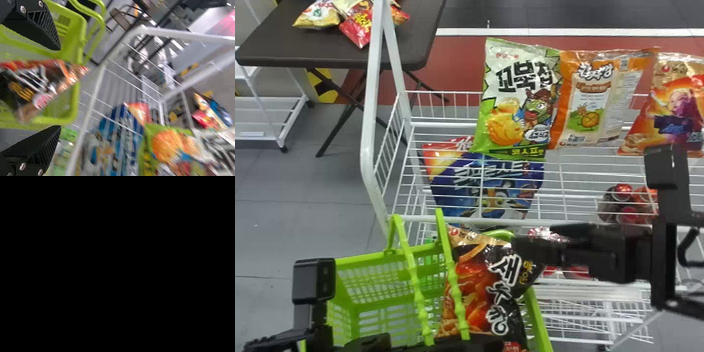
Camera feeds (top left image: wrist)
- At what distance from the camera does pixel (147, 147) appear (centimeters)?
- 33.0 centimeters
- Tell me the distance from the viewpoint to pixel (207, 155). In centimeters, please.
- 27.9 centimeters
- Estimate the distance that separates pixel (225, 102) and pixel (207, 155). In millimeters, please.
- 1680 millimeters
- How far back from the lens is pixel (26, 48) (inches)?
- 21.4 inches
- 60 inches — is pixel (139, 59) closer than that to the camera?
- no
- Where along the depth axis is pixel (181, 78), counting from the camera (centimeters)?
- 143.3 centimeters
